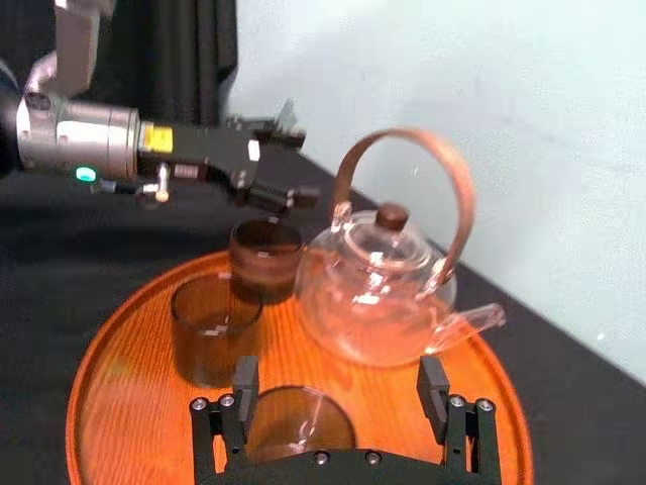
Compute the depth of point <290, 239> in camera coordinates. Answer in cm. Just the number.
39.9
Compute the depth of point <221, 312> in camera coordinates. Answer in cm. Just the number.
33.8
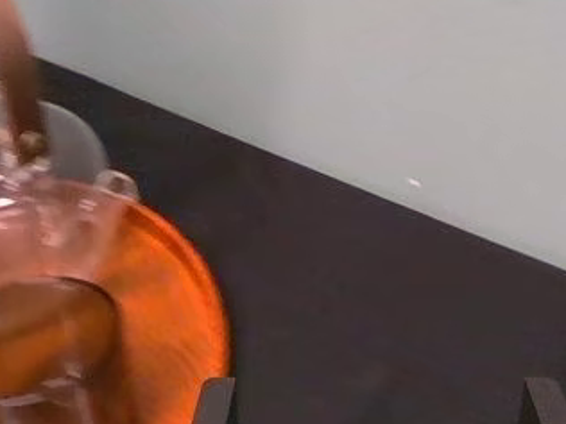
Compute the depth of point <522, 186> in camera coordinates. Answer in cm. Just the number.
40.9
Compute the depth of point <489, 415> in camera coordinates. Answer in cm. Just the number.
32.0
